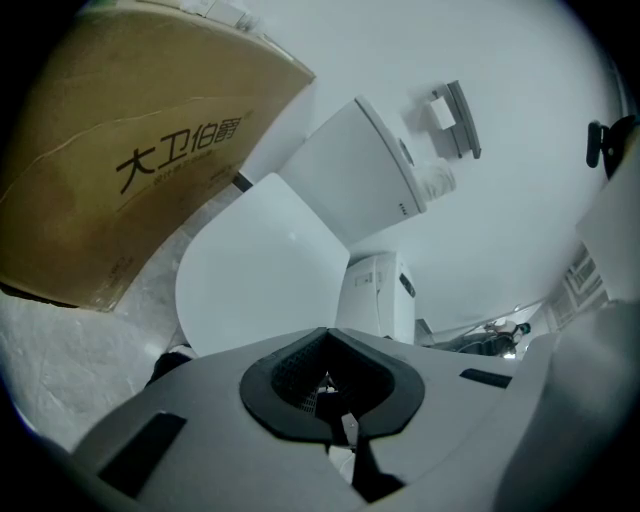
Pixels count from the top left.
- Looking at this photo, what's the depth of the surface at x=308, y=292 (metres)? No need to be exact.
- 0.35 m
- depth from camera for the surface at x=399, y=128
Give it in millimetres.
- 432 mm
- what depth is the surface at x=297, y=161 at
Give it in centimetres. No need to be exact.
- 36 cm
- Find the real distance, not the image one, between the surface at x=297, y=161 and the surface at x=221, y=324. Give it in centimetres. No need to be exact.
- 40 cm
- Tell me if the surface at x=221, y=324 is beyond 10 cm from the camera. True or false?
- true
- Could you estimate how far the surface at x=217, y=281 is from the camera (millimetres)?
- 210 mm
